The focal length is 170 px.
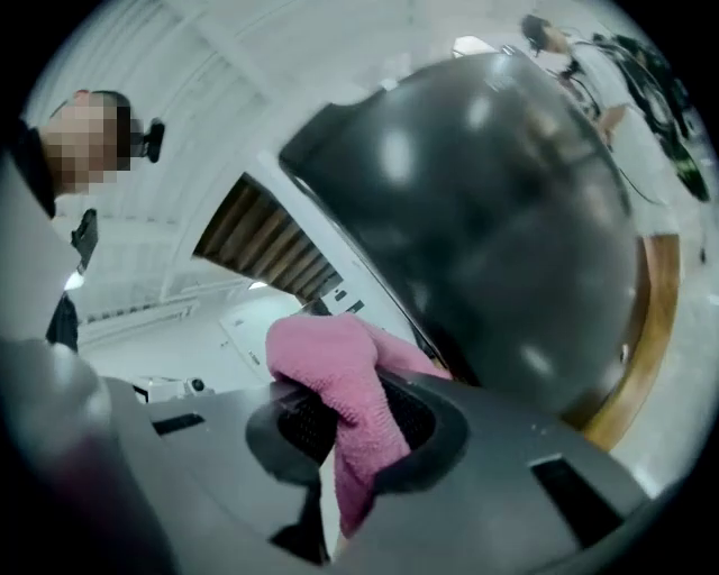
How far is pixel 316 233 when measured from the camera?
1.225 m

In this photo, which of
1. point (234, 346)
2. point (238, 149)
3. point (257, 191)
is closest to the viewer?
point (238, 149)

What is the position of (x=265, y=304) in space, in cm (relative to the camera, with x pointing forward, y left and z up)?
(407.6, 237.0, -52.9)

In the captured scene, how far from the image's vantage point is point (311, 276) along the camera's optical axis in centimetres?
299.5

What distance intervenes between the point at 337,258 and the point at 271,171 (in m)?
1.001

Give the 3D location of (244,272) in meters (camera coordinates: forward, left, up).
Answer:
(2.315, 1.723, 0.187)

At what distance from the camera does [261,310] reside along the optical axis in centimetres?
383.3

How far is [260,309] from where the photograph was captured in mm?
3828

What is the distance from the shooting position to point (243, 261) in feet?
7.061

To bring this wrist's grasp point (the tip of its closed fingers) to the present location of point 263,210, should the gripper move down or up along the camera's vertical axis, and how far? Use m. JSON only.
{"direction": "up", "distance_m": 0.974}

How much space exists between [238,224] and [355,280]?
5.665 feet

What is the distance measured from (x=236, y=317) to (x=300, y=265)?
6.377 feet

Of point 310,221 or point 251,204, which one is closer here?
point 310,221

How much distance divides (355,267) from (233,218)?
65.54 inches

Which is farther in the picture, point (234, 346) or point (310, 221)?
point (234, 346)

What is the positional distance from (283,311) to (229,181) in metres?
3.757

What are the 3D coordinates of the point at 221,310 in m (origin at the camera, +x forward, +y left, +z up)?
(2.911, 2.762, -0.532)

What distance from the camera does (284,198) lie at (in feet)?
4.048

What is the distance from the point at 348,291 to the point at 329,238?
0.871 m

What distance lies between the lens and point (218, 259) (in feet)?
6.326

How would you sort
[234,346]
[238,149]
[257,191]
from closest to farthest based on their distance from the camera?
[238,149] < [257,191] < [234,346]

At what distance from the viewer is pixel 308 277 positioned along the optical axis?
296.8 cm

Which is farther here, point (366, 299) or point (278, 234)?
point (278, 234)

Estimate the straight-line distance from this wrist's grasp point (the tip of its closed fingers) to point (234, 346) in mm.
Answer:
3619

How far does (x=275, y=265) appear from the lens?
2.515 metres

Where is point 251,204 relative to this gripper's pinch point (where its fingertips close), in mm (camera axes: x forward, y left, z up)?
(1633, 1269, 1014)
